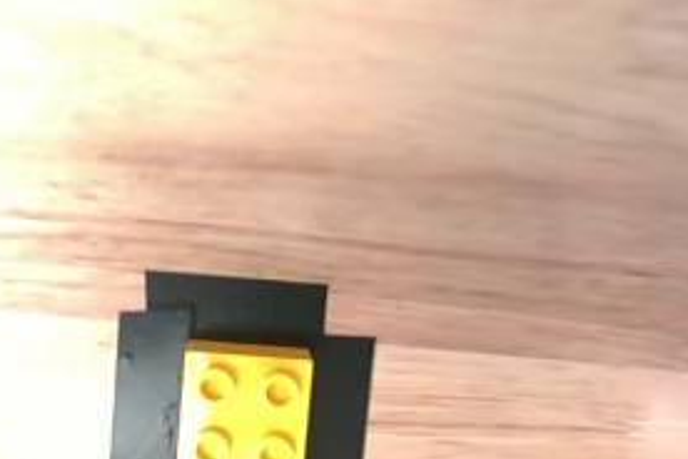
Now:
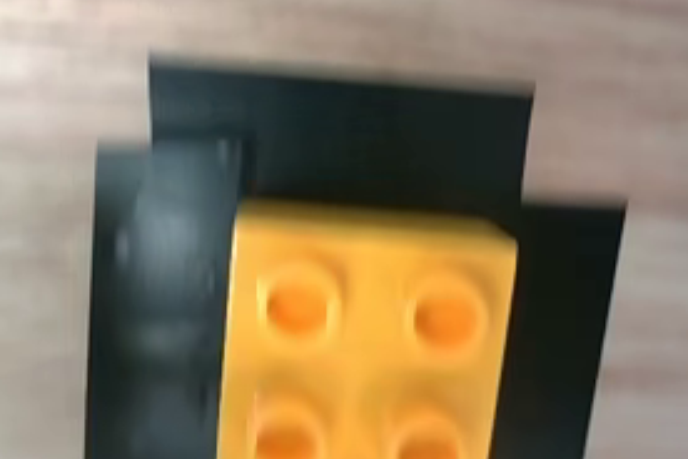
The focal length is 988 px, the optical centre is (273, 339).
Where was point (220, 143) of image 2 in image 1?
[180, 311]
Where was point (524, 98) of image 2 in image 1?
[324, 289]
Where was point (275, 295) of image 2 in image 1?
[204, 382]
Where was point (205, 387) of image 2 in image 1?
[172, 427]
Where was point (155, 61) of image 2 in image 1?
[148, 272]
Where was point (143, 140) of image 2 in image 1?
[142, 310]
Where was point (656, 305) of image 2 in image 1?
[394, 387]
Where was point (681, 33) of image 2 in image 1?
[396, 259]
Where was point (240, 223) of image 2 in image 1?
[188, 348]
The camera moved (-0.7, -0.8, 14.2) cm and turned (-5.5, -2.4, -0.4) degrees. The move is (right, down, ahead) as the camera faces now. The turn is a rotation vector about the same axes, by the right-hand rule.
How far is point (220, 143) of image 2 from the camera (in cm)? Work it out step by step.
Same point in image 1: (180, 311)
Lens distortion: small
Corrected for the turn = (180, 311) rotated by (5.5, 2.4, 0.4) degrees = (222, 215)
Parallax in y = 215 - 143 = 72 px
Pixels from centre = 215 - 339 = -124 px
Depth = (focal length * move down - pixels from centre * move ahead) / parallax = (988 * (-0.8) - (-124) * 14.2) / 72 = (-790.4 - (-1760.8)) / 72 = 970.4 / 72 = 13.5 cm
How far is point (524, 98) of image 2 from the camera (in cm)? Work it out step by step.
Same point in image 1: (324, 289)
Lens distortion: small
Corrected for the turn = (324, 289) rotated by (5.5, 2.4, 0.4) degrees = (367, 193)
Parallax in x = 367 - 524 = -157 px
Pixels from centre = 367 - 273 = 94 px
Depth = (focal length * move right - pixels from centre * move ahead) / parallax = (988 * (-0.7) - 94 * 14.2) / (-157) = (-691.6 - 1334.8) / (-157) = -2026.4 / (-157) = 12.9 cm
